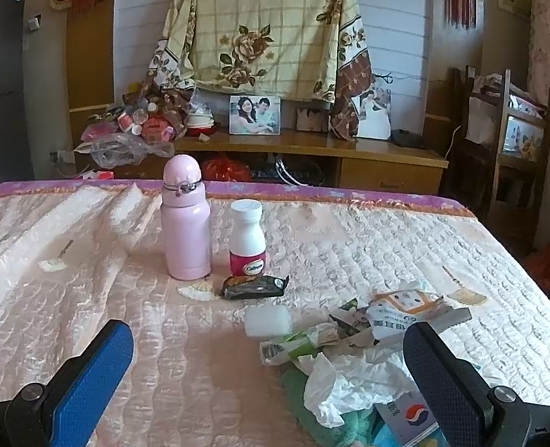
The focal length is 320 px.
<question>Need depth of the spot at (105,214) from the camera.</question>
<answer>23.3 inches</answer>
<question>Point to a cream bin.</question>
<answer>I can't spot any cream bin.</answer>
